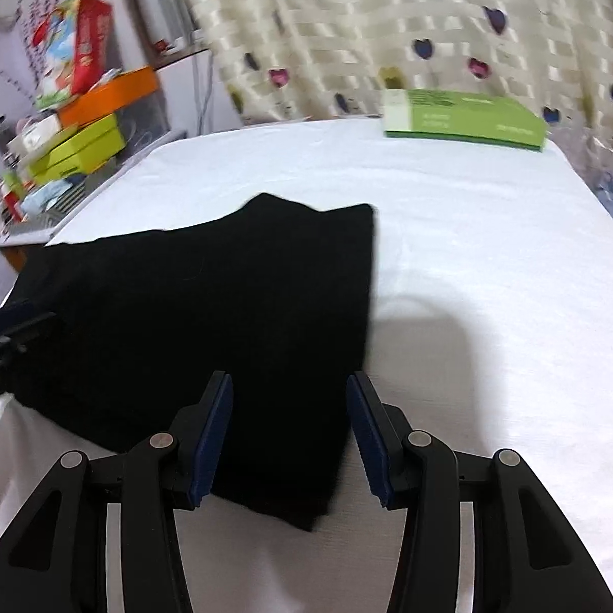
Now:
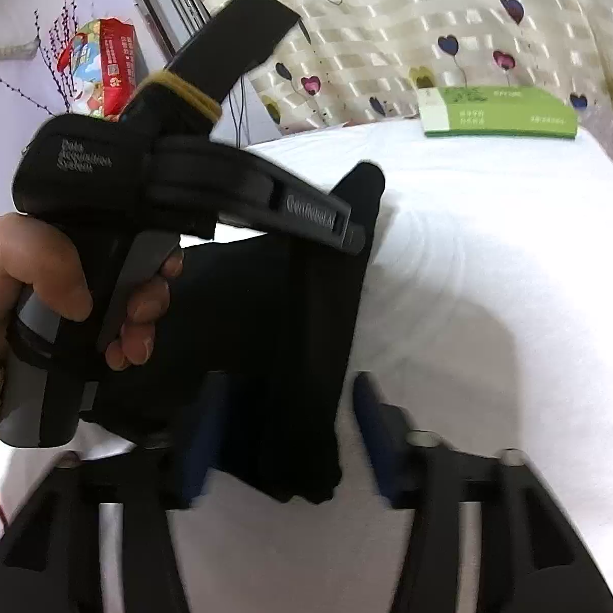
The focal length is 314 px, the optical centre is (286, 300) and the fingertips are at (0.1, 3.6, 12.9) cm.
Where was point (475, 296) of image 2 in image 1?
[419, 296]
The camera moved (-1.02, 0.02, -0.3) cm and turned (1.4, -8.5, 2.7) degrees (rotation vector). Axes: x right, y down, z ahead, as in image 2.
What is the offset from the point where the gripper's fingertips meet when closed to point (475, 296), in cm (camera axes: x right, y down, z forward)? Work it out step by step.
In image 1: (419, 296)
Lens distortion: too large to triangulate
Depth ≈ 17.1 cm
Right of the camera ≈ 11.8 cm
Down from the camera ≈ -0.3 cm
From the fingertips = (right, down, depth) − fingertips = (11.8, -0.3, 17.1) − (0.1, 3.6, 12.9) = (11.7, -3.9, 4.2) cm
Between the fingers? no
